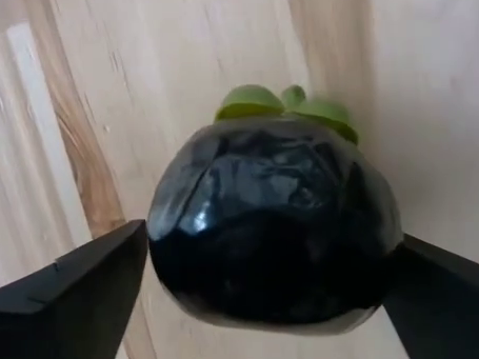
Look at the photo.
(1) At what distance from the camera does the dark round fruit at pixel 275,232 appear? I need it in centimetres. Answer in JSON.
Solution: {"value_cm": 7.0}
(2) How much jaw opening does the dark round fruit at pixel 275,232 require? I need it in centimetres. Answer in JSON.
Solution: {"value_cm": 6.0}
